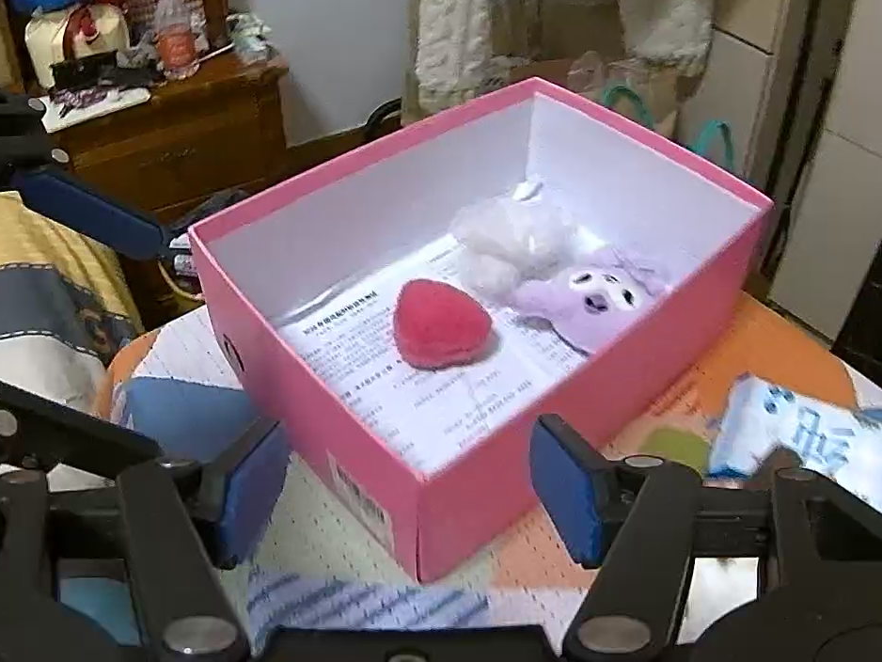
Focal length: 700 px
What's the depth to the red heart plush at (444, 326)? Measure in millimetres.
Estimated at 419 millimetres.
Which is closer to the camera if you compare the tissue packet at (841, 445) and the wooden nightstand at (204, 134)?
The tissue packet is closest.
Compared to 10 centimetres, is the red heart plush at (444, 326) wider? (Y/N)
N.
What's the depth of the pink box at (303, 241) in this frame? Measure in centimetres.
I'd say 43.5 centimetres.
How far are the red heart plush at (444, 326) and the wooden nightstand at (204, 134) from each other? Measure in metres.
Straight line: 0.875 metres.
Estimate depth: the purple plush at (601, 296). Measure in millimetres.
Depth: 428 millimetres.
